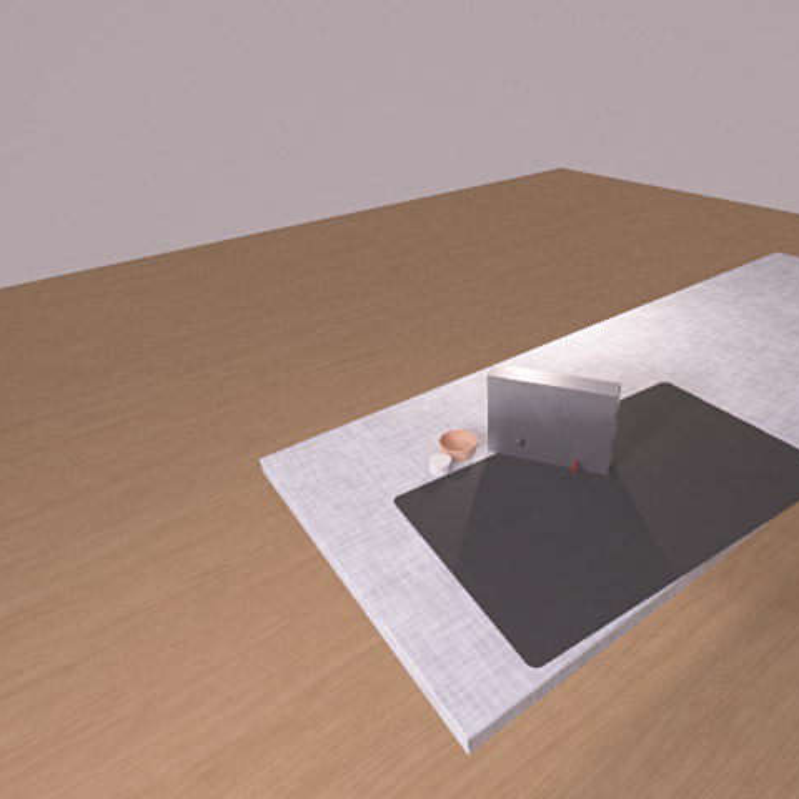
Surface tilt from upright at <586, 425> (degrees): 0
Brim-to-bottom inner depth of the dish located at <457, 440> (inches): 0.8
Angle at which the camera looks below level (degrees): 32
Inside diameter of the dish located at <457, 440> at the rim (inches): 2.3
